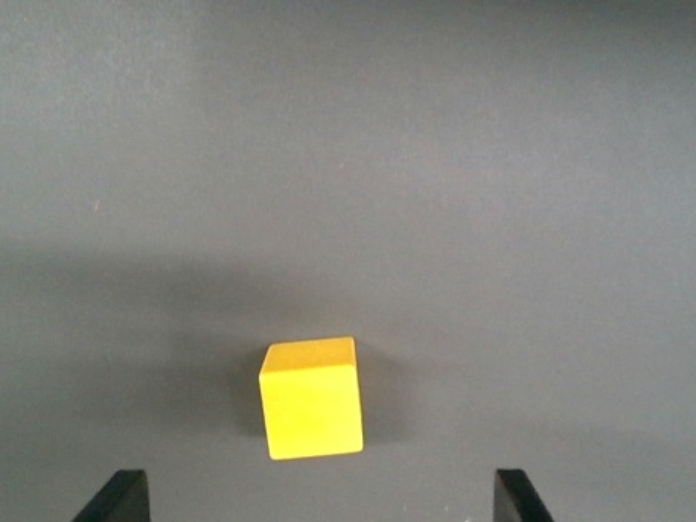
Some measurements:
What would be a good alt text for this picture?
A yellow block sits alone on a plain grey surface, with two dark gripper fingertips at the bottom edge.
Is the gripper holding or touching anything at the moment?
No, the gripper isn't holding or touching anything.
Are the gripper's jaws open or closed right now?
The gripper is open, with its two dark fingers spread well apart.
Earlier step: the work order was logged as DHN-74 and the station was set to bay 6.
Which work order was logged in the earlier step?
DHN-74
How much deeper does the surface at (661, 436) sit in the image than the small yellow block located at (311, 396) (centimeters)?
About 6.2 centimetres
